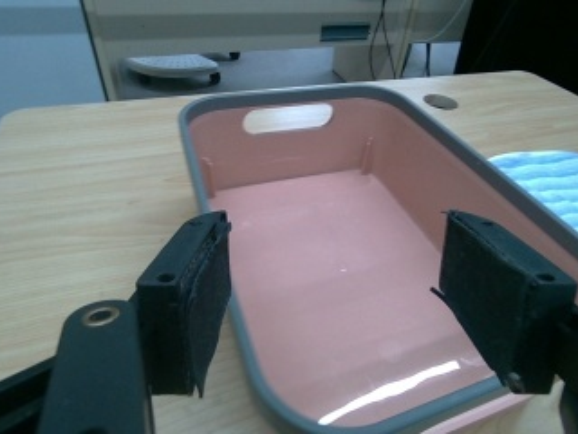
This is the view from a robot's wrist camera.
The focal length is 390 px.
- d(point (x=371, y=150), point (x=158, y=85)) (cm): 171.0
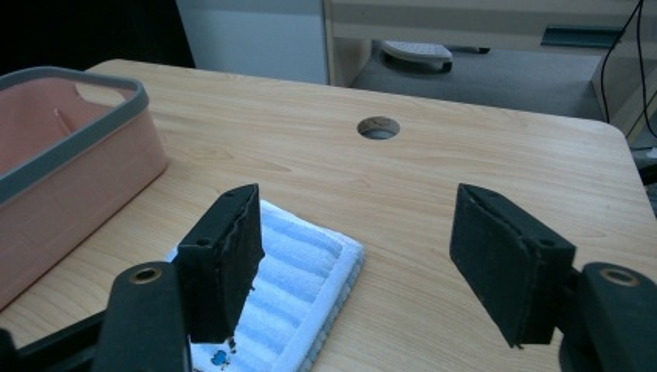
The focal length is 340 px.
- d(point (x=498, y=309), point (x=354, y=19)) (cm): 143.4
